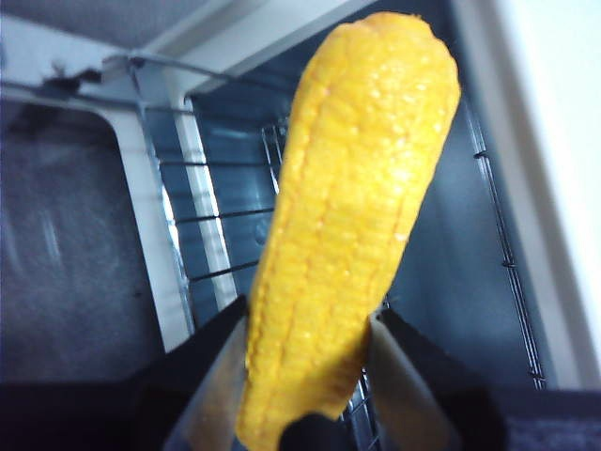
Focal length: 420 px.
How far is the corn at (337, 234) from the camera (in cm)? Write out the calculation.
Physical size ≈ 3.4 cm
Edges: (274, 212), (401, 257)
Size in the image = √((401 − 274)² + (257 − 212)²) = 135 px
Depth = focal length × physical size ÷ size in the image = 420 × 3.4 ÷ 135 = 10.6 cm
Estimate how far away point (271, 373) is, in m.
0.113
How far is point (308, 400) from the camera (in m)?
0.115
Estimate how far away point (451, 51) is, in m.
0.158
